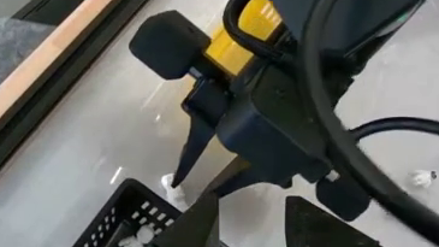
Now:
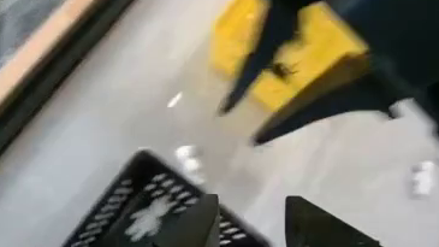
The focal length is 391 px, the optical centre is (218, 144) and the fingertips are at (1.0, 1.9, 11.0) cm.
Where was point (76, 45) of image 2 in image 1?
[62, 76]
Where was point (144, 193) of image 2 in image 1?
[131, 221]
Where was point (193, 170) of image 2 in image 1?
[175, 199]
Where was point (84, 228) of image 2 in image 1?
out of view
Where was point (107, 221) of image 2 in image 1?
out of view
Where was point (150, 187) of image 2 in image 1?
[136, 215]
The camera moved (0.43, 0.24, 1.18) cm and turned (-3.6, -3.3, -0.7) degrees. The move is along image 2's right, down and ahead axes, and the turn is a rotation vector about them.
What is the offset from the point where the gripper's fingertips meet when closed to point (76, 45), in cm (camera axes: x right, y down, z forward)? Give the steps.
In image 1: (62, 76)
Lens distortion: small
Corrected for the turn = (62, 76) rotated by (3.6, 3.3, 0.7) degrees = (87, 50)
Disparity in x = 87 - 76 = 11 px
Pixels from centre = 87 - 218 = -131 px
Depth = (focal length * move right - pixels from centre * move ahead) / disparity = (391 * 0.43 - (-131) * 1.18) / 11 = (168.13 - (-154.58)) / 11 = 322.71 / 11 = 29.3 cm
Right of the camera = (x - centre x) * depth / focal length = (76 - 218) * 29.3 / 391 = -10.6 cm
Down from the camera = (y - centre y) * depth / focal length = (45 - 144) * 29.3 / 391 = -7.4 cm
From the fingertips = (right, down, depth) - fingertips = (-10.6, -7.4, 29.3) - (1.0, 1.9, 11.0) = (-11.6, -9.3, 18.3) cm
Would the fingertips close on that exact spot? no
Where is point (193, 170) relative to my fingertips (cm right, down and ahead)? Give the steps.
In image 1: (175, 199)
Lens distortion: small
Corrected for the turn = (175, 199) rotated by (3.6, 3.3, 0.7) degrees = (197, 174)
Disparity in x = 197 - 193 = 4 px, too small to triangulate
Depth by eye ~ 31.6 cm
Right of the camera = (x - centre x) * depth / focal length = (193 - 218) * 31.6 / 391 = -2.0 cm
Down from the camera = (y - centre y) * depth / focal length = (170 - 144) * 31.6 / 391 = 2.1 cm
From the fingertips = (right, down, depth) - fingertips = (-2.0, 2.1, 31.6) - (1.0, 1.9, 11.0) = (-3.0, 0.2, 20.6) cm
Would the fingertips close on that exact spot? no
